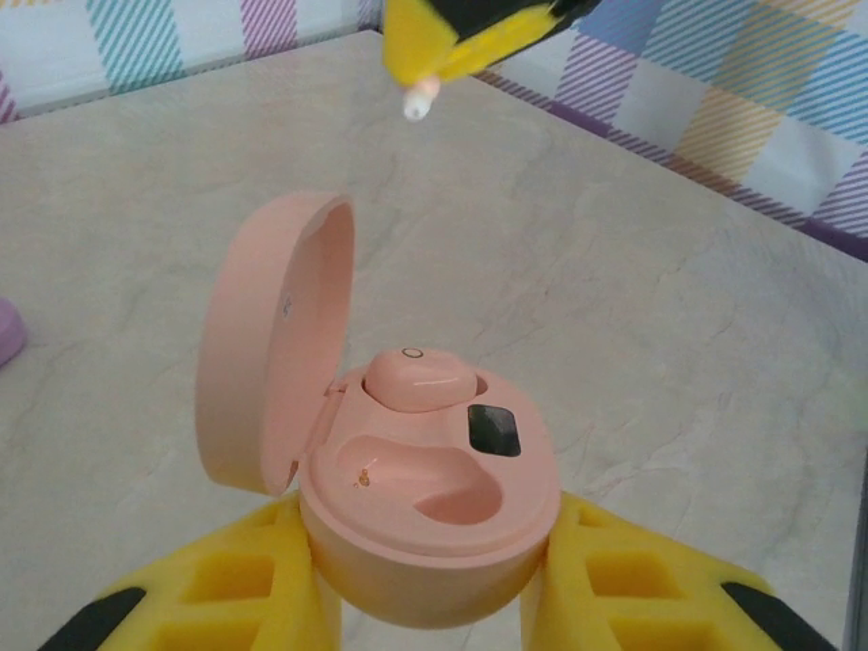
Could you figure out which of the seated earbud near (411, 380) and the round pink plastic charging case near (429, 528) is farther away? seated earbud
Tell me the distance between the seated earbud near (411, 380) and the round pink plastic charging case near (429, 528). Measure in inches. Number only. 1.3
